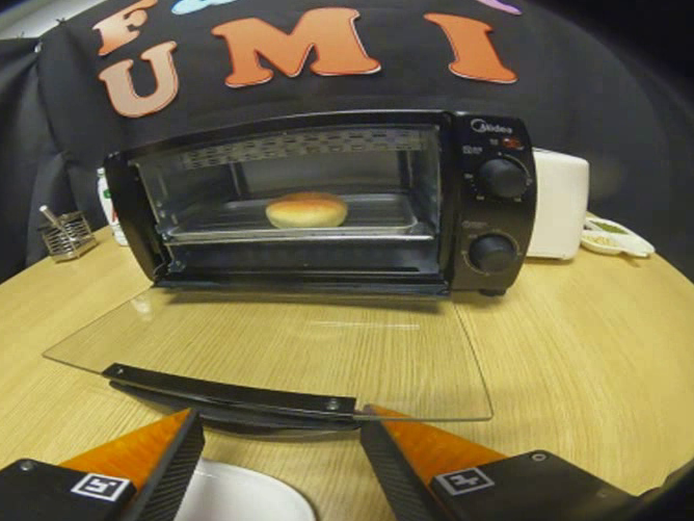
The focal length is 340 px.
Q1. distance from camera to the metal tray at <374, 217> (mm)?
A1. 292 millimeters

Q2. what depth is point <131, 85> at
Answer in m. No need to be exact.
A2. 0.69 meters

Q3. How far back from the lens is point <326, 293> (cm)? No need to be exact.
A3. 27 centimeters

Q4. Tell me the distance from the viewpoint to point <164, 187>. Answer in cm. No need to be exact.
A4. 29 centimeters

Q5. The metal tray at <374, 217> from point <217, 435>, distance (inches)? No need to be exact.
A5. 9 inches

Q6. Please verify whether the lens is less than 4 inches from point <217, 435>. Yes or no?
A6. no

